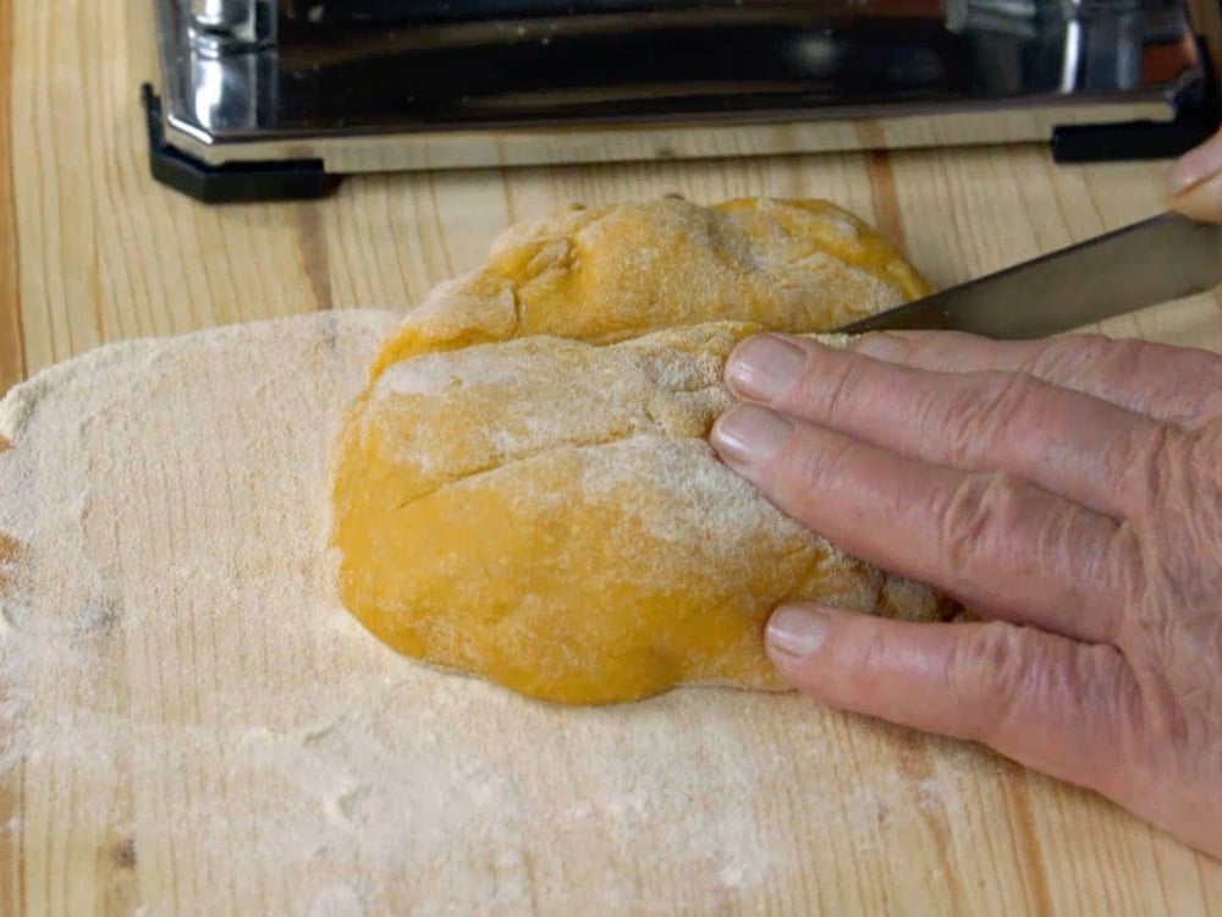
**Question:** Quick one: depth of the black plastic base at (231,174)?
(1) 1.409 meters
(2) 0.699 meters
(3) 0.993 meters
(4) 0.493 meters
**Answer:** 4

